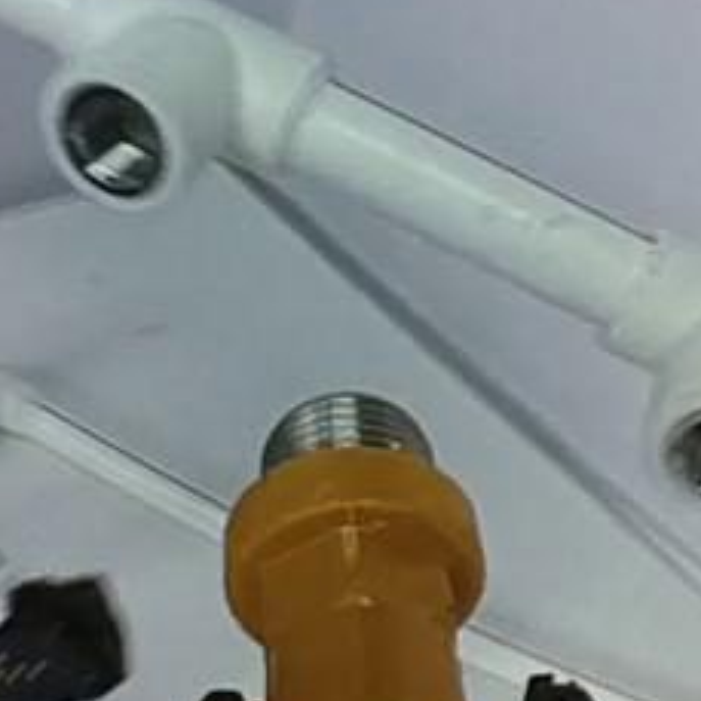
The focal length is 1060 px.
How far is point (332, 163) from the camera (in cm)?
25.9
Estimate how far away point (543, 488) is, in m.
0.755
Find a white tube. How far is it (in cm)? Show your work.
Position in the image: (463, 203)
Opposite edges: (300, 120), (631, 285)
Size in the image = sqrt((631 - 300)**2 + (285 - 120)**2) = 370 px
Physical size ~ 9.0 cm
Distance = focal length * physical size / size in the image = 1060 * 9.0 / 370 = 25.8 cm
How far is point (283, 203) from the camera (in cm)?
93.4
